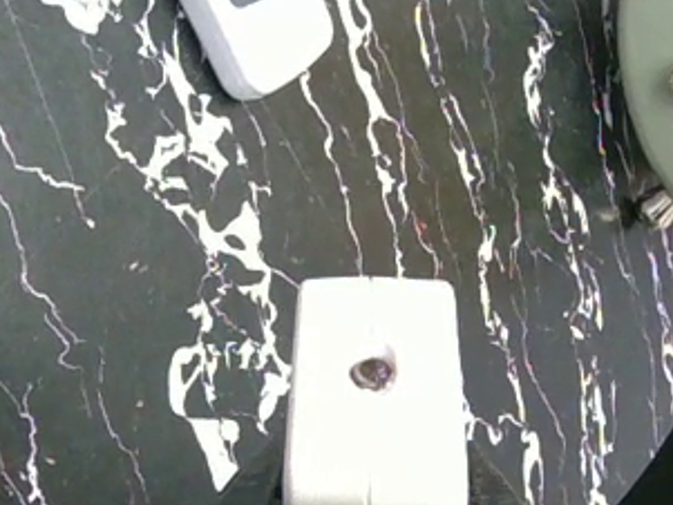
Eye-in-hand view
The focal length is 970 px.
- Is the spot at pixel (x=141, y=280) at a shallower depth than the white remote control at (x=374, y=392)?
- no
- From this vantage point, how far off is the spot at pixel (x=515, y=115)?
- 48.9 cm
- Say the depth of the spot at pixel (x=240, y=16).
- 30.5 cm
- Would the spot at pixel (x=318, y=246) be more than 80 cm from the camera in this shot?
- no
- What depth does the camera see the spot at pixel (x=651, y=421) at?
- 59.0 cm
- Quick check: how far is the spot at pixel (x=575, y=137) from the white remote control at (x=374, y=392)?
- 46.0 cm
